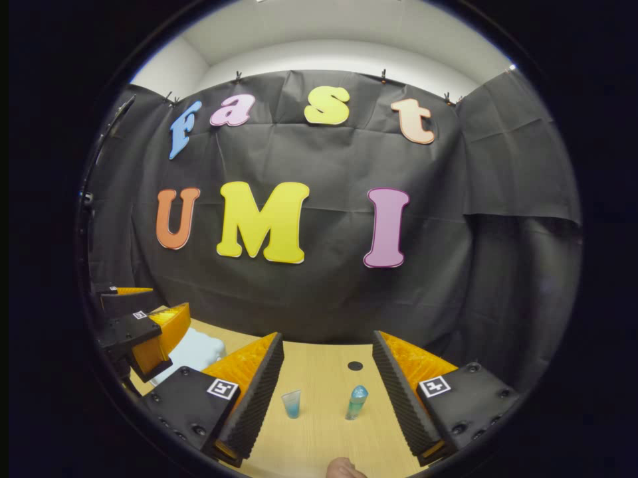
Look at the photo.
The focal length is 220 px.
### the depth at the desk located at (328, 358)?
65.6 centimetres

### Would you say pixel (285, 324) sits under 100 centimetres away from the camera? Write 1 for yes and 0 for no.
1

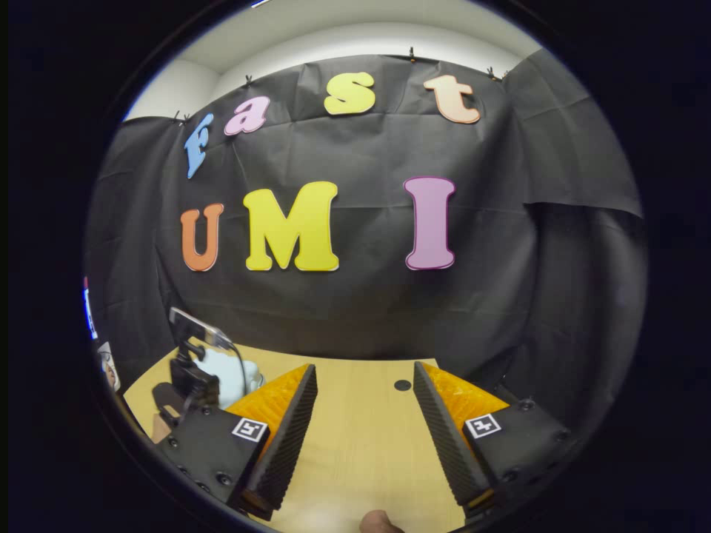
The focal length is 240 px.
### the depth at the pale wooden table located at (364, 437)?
43.3 centimetres

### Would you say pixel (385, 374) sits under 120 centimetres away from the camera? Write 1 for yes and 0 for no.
1

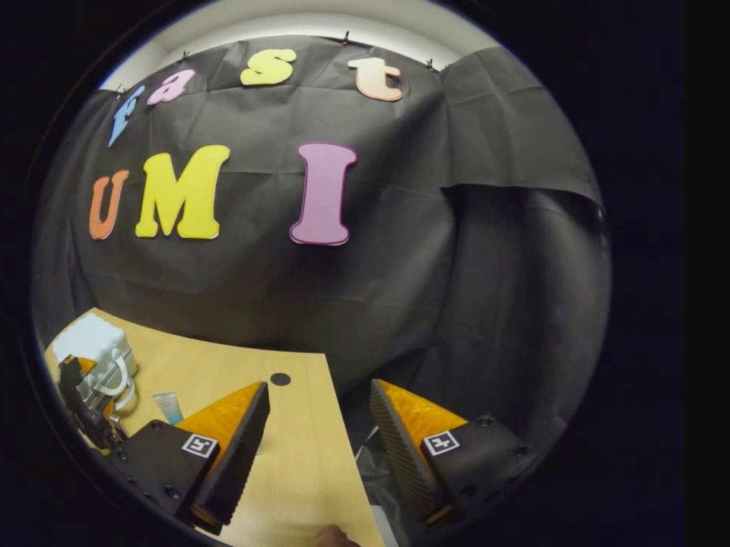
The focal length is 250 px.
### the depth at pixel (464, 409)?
59.0 centimetres

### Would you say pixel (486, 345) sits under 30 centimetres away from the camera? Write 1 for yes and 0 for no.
0

